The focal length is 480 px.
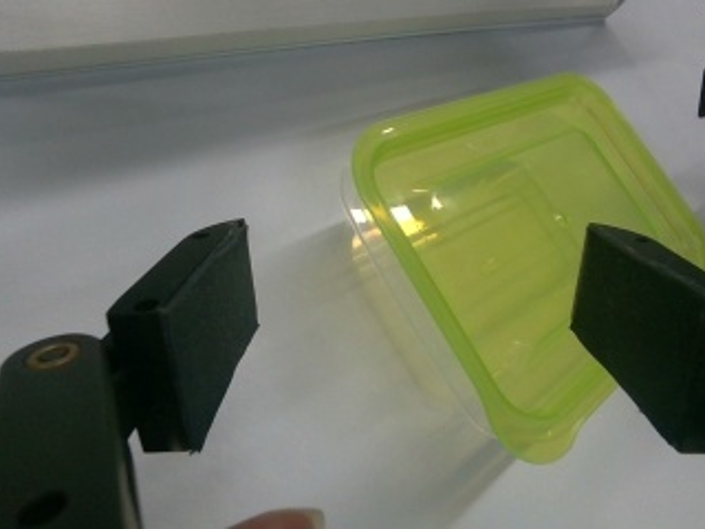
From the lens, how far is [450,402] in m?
0.180

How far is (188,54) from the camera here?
7.54 inches

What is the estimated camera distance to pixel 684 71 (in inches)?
14.76

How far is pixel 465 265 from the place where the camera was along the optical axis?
0.208 meters

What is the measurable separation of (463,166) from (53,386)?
0.652 ft

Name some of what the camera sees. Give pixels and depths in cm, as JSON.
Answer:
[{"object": "container", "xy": [516, 265], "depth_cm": 22.0}]

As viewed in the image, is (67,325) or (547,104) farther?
(547,104)

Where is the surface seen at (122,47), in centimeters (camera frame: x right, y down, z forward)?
(-8.2, -7.7, 17.5)

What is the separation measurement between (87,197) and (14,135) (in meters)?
0.030

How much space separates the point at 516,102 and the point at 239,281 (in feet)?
0.486

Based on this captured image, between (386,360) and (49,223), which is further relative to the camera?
(386,360)

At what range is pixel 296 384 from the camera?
0.531 ft

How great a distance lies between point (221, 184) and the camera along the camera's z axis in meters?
0.182

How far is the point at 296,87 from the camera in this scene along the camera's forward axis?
21.5cm

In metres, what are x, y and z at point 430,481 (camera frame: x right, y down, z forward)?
(0.028, 0.076, 0.165)

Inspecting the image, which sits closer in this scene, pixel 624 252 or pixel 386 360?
pixel 624 252

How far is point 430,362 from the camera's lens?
0.184 meters

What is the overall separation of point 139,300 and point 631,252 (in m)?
0.083
